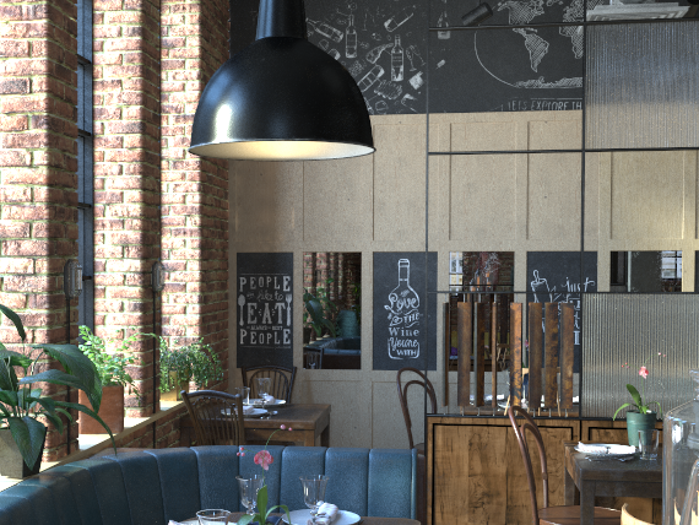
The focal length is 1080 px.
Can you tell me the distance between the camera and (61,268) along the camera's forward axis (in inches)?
158

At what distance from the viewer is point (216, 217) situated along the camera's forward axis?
6.74 m

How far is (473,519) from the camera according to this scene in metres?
5.21

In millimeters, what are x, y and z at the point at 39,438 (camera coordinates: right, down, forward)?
(-1010, 574, 3444)

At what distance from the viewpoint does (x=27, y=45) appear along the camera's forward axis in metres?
3.91

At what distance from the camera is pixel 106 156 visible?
5144 mm

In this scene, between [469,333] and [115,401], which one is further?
[469,333]

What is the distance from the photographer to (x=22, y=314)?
391 cm

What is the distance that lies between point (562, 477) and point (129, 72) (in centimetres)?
282

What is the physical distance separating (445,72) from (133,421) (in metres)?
3.24

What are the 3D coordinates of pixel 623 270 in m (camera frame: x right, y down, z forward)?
(1.70, 0.05, 6.89)

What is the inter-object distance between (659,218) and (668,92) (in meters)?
1.83

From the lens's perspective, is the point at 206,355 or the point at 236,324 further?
the point at 236,324

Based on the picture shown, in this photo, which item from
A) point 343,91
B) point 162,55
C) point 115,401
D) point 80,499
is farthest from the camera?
point 162,55

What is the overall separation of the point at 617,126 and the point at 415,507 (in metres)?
2.14

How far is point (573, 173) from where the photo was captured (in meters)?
6.92

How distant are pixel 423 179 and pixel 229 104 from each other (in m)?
4.25

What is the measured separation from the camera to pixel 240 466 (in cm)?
420

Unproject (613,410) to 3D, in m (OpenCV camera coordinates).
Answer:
(1.24, 0.70, 5.18)

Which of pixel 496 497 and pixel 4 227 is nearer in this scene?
pixel 4 227

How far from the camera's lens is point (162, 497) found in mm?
4045

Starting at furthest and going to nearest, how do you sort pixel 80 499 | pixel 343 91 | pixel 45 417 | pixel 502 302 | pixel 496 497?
pixel 502 302
pixel 496 497
pixel 45 417
pixel 80 499
pixel 343 91

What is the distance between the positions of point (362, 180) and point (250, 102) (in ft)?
13.9
